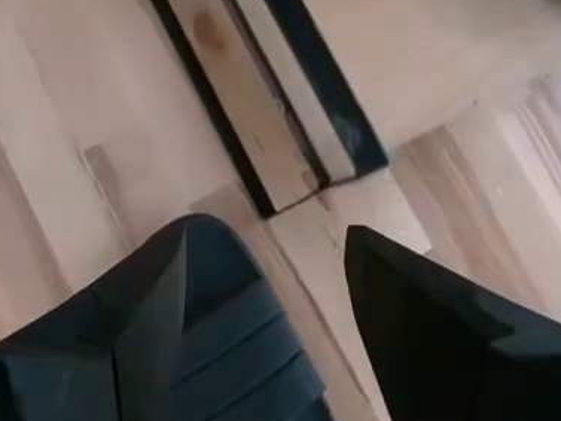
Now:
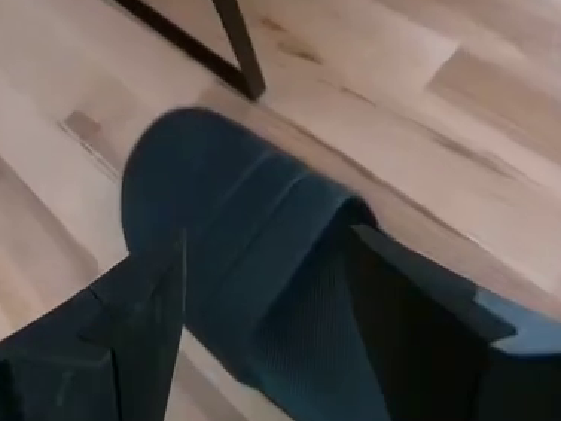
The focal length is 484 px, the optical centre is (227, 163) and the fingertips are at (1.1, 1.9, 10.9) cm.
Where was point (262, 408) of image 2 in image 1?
out of view
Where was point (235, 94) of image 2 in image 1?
[249, 203]
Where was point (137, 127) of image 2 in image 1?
[152, 194]
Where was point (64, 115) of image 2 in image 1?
[87, 145]
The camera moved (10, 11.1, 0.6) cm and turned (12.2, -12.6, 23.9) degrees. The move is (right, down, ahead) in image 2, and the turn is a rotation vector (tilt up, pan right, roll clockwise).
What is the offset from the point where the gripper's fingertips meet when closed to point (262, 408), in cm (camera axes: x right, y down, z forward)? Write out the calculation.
In image 1: out of view, so can't triangulate
Estimated depth ≈ 23.0 cm
Right of the camera = (x − centre x) × depth / focal length = (262 − 227) × 23.0 / 484 = 1.7 cm
Down from the camera = (y − centre y) × depth / focal length = (408 − 163) × 23.0 / 484 = 11.6 cm
From the fingertips = (right, down, depth) − fingertips = (1.7, 11.6, 23.0) − (1.1, 1.9, 10.9) = (0.6, 9.7, 12.1) cm
Would the fingertips close on that exact spot? no
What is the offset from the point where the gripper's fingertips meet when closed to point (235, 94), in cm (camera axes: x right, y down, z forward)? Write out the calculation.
In image 1: (249, 203)
Lens distortion: small
With the camera's turn undone = (249, 203) rotated by (-12.2, 12.6, -23.9) degrees = (397, 274)
Shift in y = 274 − 94 = 180 px
Pixels from centre = 274 − 163 = 111 px
Depth = (focal length × move down − pixels from centre × move ahead) / shift = (484 × 11.1 − 111 × 0.6) / 180 = (5372.4 − 66.6) / 180 = 5305.8 / 180 = 29.5 cm
Right of the camera = (x − centre x) × depth / focal length = (235 − 227) × 29.5 / 484 = 0.5 cm
Down from the camera = (y − centre y) × depth / focal length = (94 − 163) × 29.5 / 484 = -4.2 cm
From the fingertips = (right, down, depth) − fingertips = (0.5, -4.2, 29.5) − (1.1, 1.9, 10.9) = (-0.6, -6.1, 18.6) cm
Would the fingertips close on that exact spot? no
